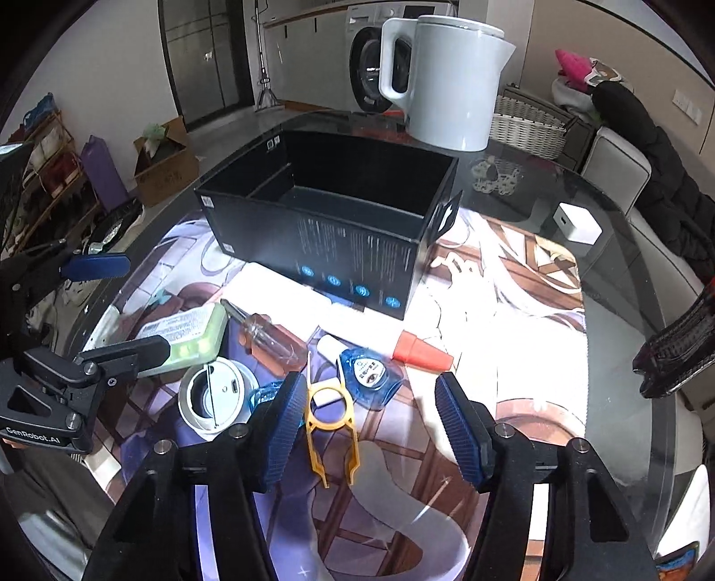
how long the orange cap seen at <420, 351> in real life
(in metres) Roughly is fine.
Approximately 0.04 m.
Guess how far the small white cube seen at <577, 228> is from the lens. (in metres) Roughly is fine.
Approximately 0.24 m.
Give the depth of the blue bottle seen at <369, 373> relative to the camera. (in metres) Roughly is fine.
Approximately 0.15 m.
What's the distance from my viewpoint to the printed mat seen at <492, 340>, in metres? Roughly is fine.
Approximately 0.18 m.
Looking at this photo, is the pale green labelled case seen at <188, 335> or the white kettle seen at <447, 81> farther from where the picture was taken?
The white kettle.
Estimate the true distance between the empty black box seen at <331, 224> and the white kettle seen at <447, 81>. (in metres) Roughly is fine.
Approximately 0.33 m.
